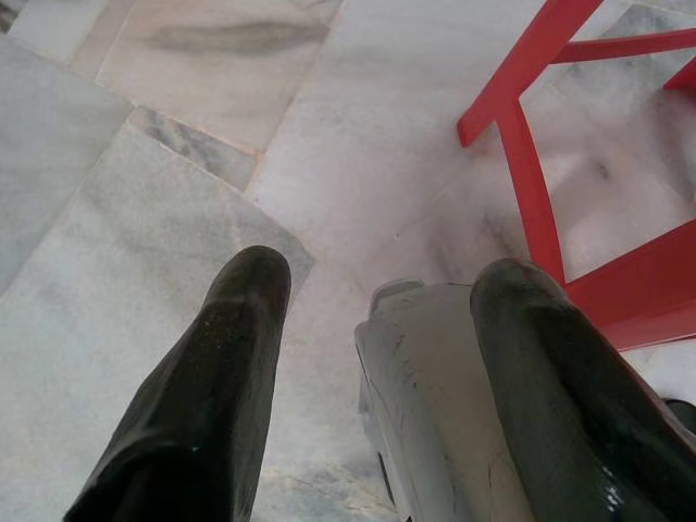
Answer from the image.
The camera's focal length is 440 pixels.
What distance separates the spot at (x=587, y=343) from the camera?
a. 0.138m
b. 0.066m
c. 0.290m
b

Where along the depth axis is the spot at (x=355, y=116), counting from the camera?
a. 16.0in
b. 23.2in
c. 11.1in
b

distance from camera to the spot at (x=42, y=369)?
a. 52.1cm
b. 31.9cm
a

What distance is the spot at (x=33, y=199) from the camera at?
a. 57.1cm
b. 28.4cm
a

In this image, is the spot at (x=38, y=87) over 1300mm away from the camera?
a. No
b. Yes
a

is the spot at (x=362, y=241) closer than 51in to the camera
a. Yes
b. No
a

